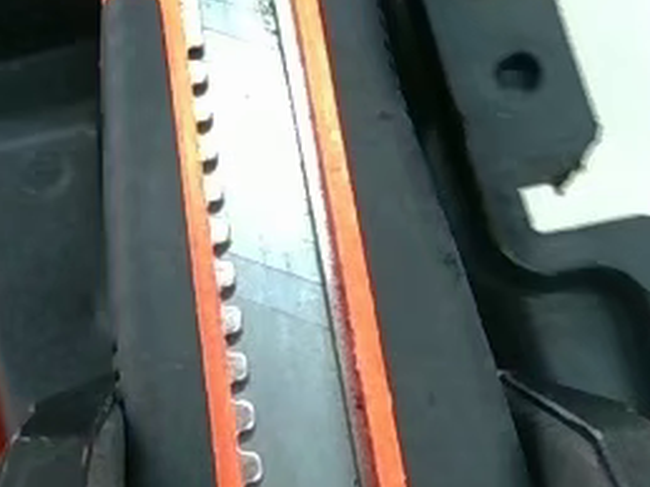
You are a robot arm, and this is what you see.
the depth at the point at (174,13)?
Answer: The point at (174,13) lies at roughly 103 mm from the camera.
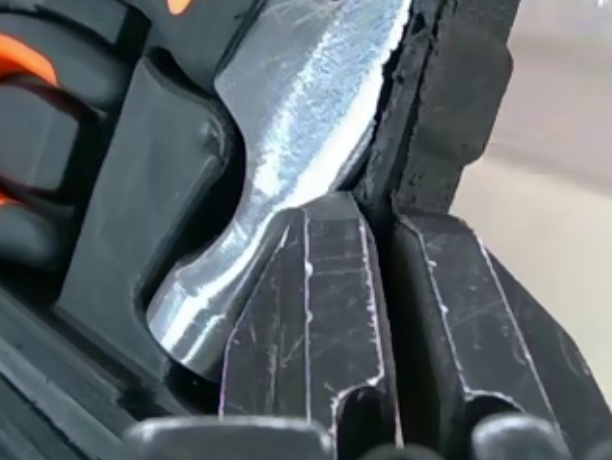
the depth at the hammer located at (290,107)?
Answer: The hammer located at (290,107) lies at roughly 111 mm from the camera.
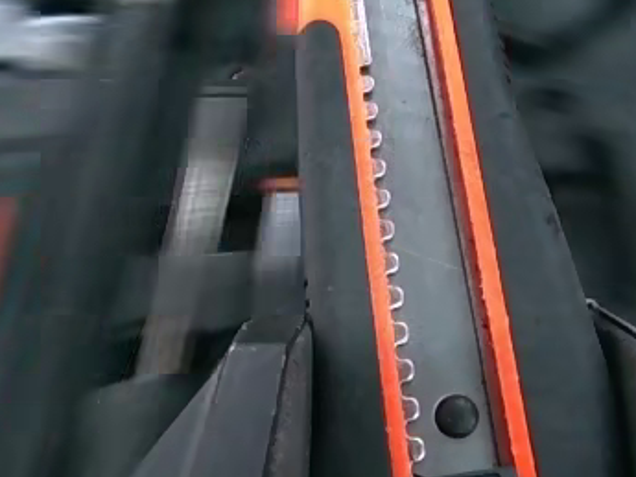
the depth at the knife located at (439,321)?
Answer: The knife located at (439,321) lies at roughly 88 mm from the camera.
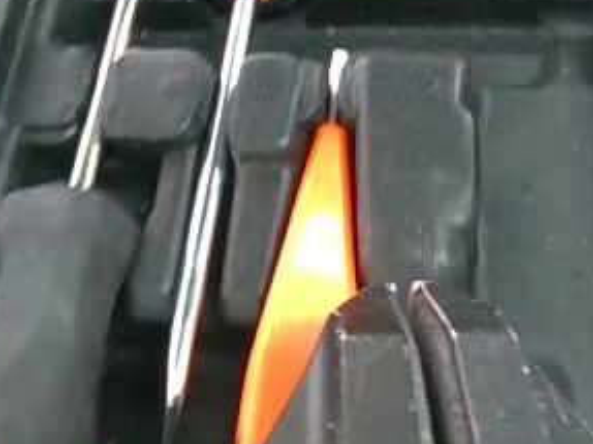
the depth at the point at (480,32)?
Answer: The point at (480,32) lies at roughly 162 mm from the camera.
